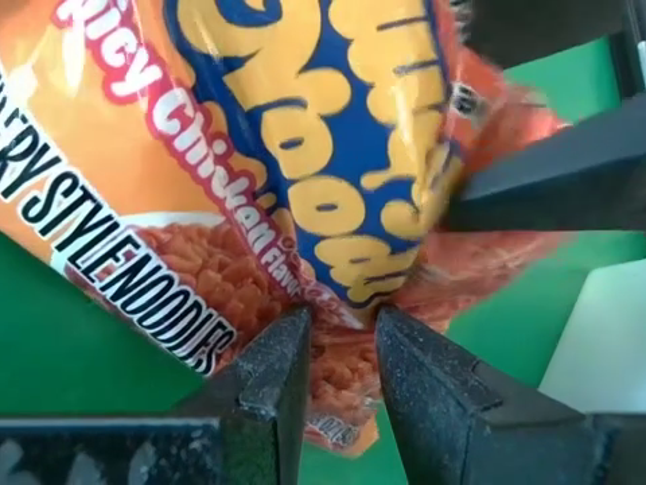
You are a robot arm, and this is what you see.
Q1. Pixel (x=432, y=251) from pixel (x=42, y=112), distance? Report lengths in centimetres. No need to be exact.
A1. 8 centimetres

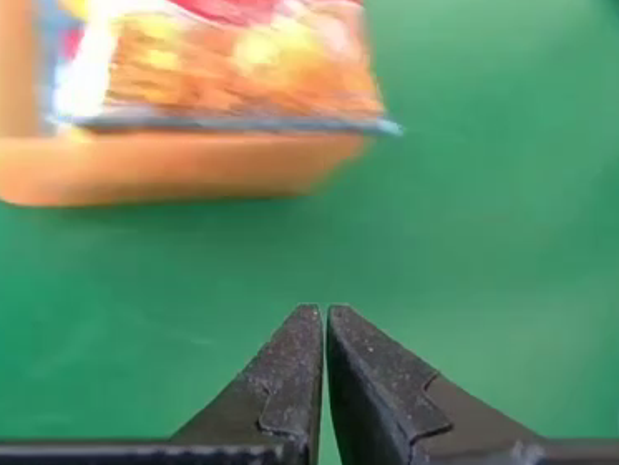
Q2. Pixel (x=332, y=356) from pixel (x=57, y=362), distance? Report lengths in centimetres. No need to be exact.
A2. 17 centimetres

